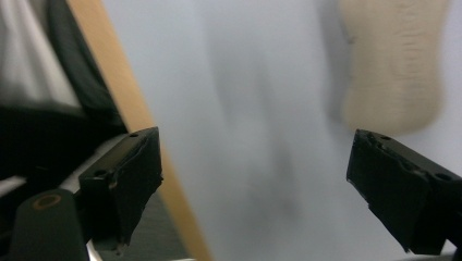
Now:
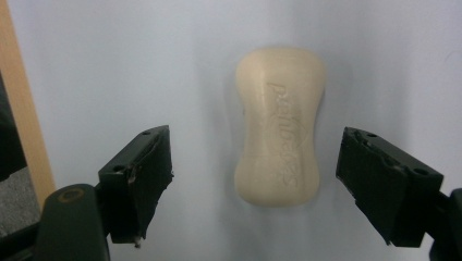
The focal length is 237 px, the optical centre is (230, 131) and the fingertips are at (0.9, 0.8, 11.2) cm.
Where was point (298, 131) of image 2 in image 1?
[428, 47]
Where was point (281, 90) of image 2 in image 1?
[407, 2]
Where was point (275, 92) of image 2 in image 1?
[397, 5]
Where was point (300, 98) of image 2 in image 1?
[431, 7]
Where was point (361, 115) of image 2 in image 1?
out of view
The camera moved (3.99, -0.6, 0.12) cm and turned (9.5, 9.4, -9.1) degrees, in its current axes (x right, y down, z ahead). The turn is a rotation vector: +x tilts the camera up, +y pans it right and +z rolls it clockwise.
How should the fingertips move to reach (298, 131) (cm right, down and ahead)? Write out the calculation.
Match in image 1: (428, 47)
Lens distortion: small
Without the rotation = (428, 47) rotated by (-9.5, -9.4, 9.1) degrees = (371, 120)
Parallax in x = 371 - 298 = 73 px
Pixels from centre = 371 - 230 = 141 px
Depth = (focal length * move right - pixels from centre * move ahead) / parallax = (237 * 3.99 - 141 * 0.12) / 73 = (945.63 - 16.92) / 73 = 928.71 / 73 = 12.7 cm
Right of the camera = (x - centre x) * depth / focal length = (298 - 230) * 12.7 / 237 = 3.6 cm
Down from the camera = (y - centre y) * depth / focal length = (131 - 131) * 12.7 / 237 = 0.0 cm
From the fingertips = (right, down, depth) - fingertips = (3.6, 0.0, 12.7) - (0.9, 0.8, 11.2) = (2.7, -0.8, 1.5) cm
Would closing now pinch that exact spot? no
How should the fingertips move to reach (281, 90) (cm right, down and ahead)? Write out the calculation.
Match in image 1: (407, 2)
Lens distortion: small
Without the rotation = (407, 2) rotated by (-9.5, -9.4, 9.1) degrees = (357, 80)
Parallax in x = 357 - 281 = 76 px
Pixels from centre = 357 - 230 = 127 px
Depth = (focal length * move right - pixels from centre * move ahead) / parallax = (237 * 3.99 - 127 * 0.12) / 76 = (945.63 - 15.24) / 76 = 930.39 / 76 = 12.2 cm
Right of the camera = (x - centre x) * depth / focal length = (281 - 230) * 12.2 / 237 = 2.6 cm
Down from the camera = (y - centre y) * depth / focal length = (90 - 131) * 12.2 / 237 = -2.1 cm
From the fingertips = (right, down, depth) - fingertips = (2.6, -2.1, 12.2) - (0.9, 0.8, 11.2) = (1.7, -2.9, 1.0) cm
Would closing now pinch that exact spot? no
